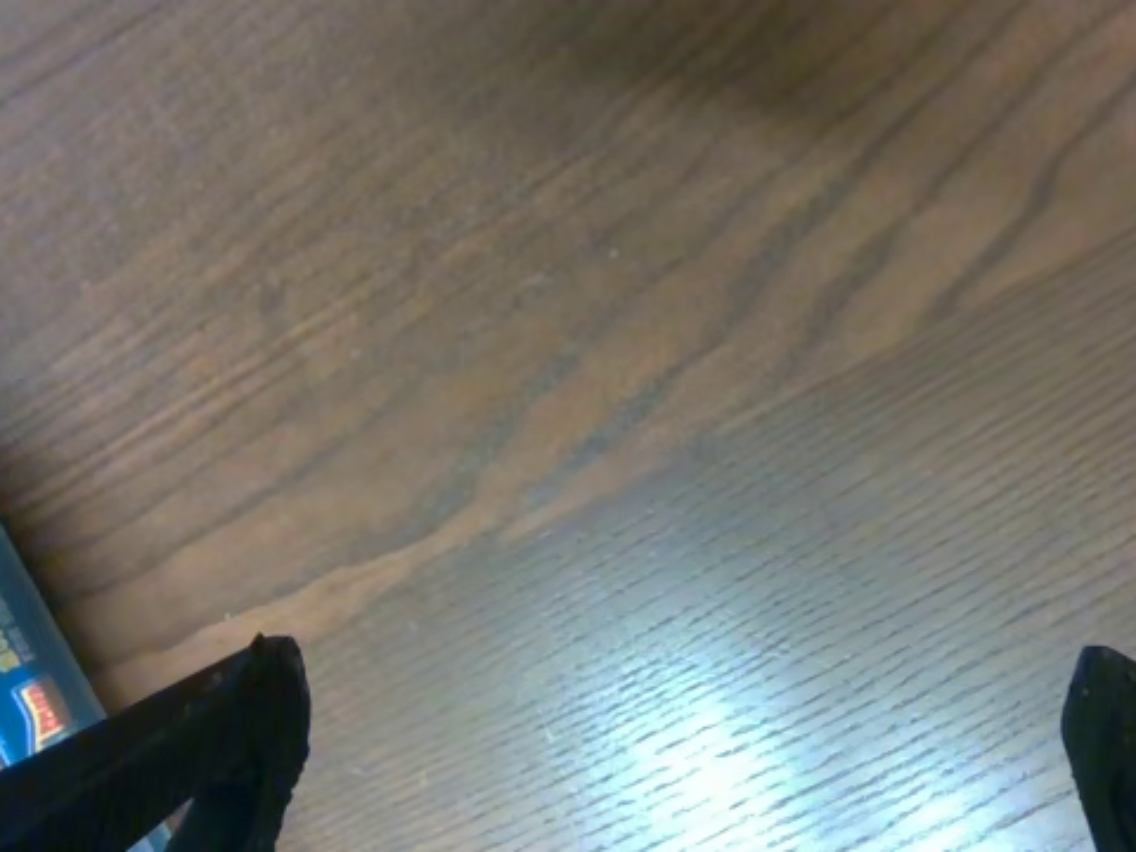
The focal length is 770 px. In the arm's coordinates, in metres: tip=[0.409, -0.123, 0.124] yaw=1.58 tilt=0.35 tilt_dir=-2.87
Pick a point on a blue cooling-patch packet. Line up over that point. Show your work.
Blue cooling-patch packet: at (15, 699)
Going straight down, the gripper lands at: (730, 500)
Error right in the image ≈ -0.222 m
Error up in the image ≈ -0.064 m
Image right, in the arm's axes = (cos(yaw), sin(yaw)) = (cos(1.58), sin(1.58)) = (-0.009, 1.000)
Image up, in the arm's axes = (-sin(yaw), cos(yaw)) = (-1.000, -0.009)
Move = error right · image right + error up · image up = -0.222 · (-0.009, 1.000) + (-0.064) · (-1.000, -0.009) = (0.066, -0.221) m
New position = tip + move = (0.409, -0.123) + (0.066, -0.221) = (0.475, -0.344) m
Length of the move = √(0.066² + (-0.221)²) = 0.231 m
Lined up already (within 0.02 m)? 0.231 ≥ 0.02, so no
